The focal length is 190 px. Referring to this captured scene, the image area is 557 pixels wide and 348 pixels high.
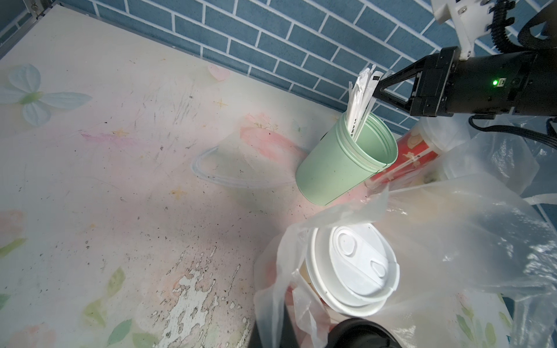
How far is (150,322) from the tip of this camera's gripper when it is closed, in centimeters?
23.5

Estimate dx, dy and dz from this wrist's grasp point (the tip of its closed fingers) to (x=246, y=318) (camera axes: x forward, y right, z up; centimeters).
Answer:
(18.6, -3.7, -12.7)

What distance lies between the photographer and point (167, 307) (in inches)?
9.94

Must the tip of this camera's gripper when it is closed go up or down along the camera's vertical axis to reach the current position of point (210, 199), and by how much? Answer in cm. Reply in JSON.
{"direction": "up", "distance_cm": 3.0}

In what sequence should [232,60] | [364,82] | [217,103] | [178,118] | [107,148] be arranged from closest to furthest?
[364,82] → [107,148] → [178,118] → [217,103] → [232,60]

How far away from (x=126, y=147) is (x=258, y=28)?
352mm

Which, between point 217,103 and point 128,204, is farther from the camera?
point 217,103

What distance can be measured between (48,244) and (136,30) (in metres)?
0.417

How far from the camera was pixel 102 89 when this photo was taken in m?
0.336

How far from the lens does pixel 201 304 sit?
0.268 m

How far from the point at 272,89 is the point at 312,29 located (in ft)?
0.474

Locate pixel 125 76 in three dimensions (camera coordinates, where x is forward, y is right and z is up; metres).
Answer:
(0.363, -0.272, 0.192)

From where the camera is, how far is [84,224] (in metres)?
0.255

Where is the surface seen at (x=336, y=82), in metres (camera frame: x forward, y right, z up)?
(0.553, 0.184, 0.275)

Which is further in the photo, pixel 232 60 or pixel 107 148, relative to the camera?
pixel 232 60

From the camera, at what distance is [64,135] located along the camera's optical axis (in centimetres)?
28.7

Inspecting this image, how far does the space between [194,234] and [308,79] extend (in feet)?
1.558

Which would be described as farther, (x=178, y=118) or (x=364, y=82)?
(x=178, y=118)

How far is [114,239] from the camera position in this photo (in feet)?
0.855

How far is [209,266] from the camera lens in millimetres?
290

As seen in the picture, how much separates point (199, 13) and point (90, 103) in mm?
263

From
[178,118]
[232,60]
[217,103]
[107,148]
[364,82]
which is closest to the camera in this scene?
[364,82]

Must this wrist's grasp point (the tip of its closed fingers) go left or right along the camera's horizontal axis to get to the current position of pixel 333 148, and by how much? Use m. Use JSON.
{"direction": "right", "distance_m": 0.097}

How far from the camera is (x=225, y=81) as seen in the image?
17.71 inches

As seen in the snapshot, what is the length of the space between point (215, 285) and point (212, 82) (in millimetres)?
385

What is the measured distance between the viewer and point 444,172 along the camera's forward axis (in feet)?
1.027

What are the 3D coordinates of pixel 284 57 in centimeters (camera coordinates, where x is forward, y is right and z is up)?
(48.4, 3.1, 30.0)
